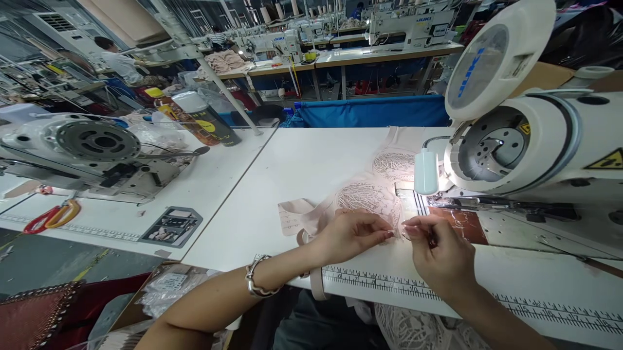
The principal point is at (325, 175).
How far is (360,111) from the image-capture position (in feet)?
2.31

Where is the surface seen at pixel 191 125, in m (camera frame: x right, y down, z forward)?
(-0.409, -0.201, 0.468)

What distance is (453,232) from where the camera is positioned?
6.97 inches

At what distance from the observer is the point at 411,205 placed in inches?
12.23

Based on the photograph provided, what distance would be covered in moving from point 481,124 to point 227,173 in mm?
537

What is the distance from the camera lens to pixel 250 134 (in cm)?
57.0

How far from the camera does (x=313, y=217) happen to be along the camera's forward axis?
0.882 feet

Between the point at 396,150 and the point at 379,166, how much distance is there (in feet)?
0.33

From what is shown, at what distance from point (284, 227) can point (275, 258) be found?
0.284 ft

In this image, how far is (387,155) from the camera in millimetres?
401

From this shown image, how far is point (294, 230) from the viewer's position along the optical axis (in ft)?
0.98

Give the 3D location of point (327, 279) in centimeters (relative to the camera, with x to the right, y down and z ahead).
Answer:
(0.3, 22.1, 24.3)

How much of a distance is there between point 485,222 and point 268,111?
2.831ft

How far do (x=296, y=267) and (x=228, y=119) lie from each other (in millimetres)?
908

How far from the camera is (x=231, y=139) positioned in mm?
527

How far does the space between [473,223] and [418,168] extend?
0.19m

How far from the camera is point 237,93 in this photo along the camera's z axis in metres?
2.00

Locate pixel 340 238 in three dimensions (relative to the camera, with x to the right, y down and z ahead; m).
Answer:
(0.019, 0.108, 0.197)
